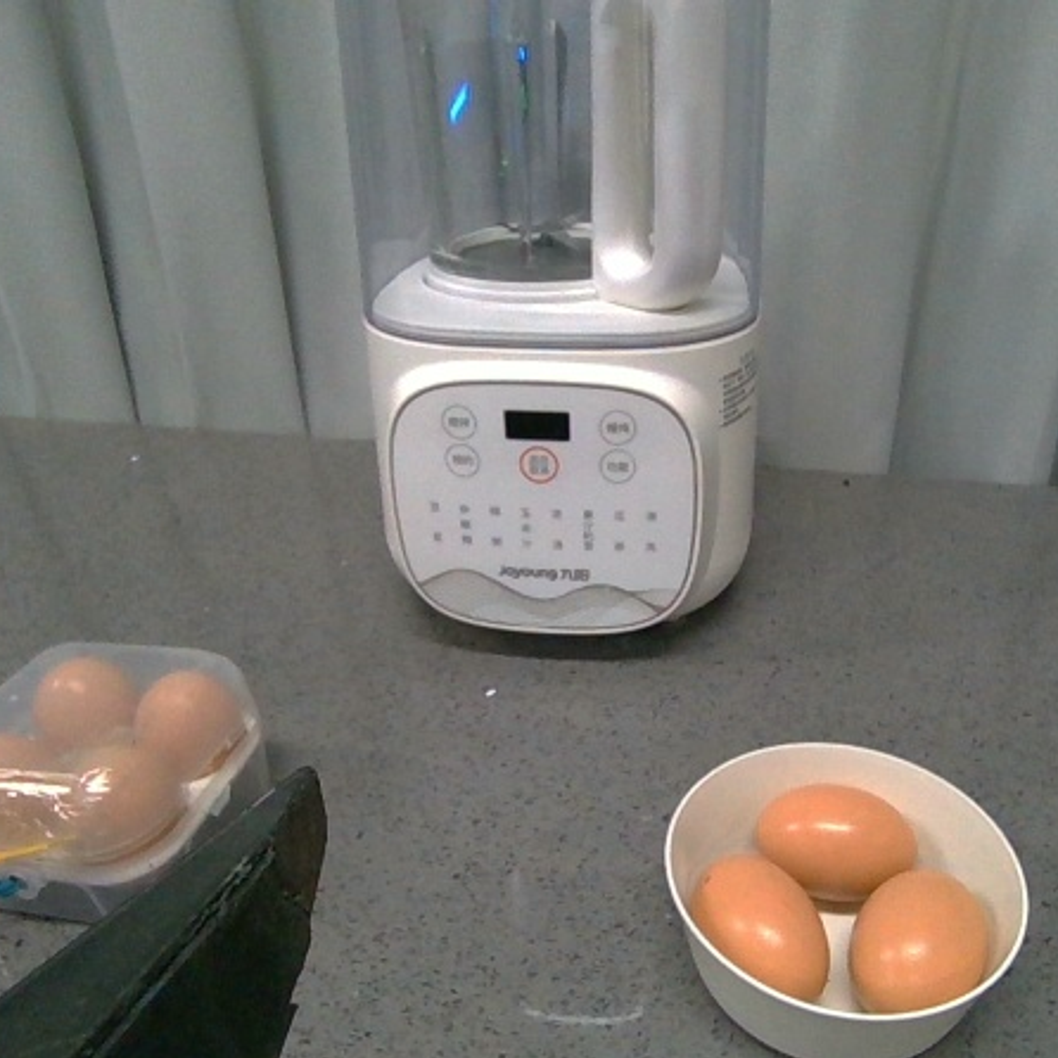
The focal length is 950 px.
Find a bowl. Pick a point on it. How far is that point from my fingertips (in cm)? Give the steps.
Where the fingertips would meet: at (690, 794), depth ≈ 10.0 cm
Bowl: at (829, 1033), depth ≈ 28.7 cm
Forward = object depth - fingertip depth = 28.7 - 10.0 = 18.7 cm
Right of the fingertips ≈ 5.7 cm
Down from the fingertips ≈ 11.6 cm
Total distance = √(forward² + right² + down²) = √(18.7² + 5.7² + 11.6²) = 22.7 cm
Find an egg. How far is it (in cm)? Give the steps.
Location: (923, 926)
Edges: (850, 940), (990, 940)
Size in the image = 990 - 850 = 140 px
Real size ≈ 4.5 cm
Depth = focal length · real size / size in the image = 950 · 4.5 / 140 = 30.5 cm
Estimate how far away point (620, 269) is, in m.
0.440
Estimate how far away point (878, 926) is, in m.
0.312
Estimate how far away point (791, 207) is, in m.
0.644
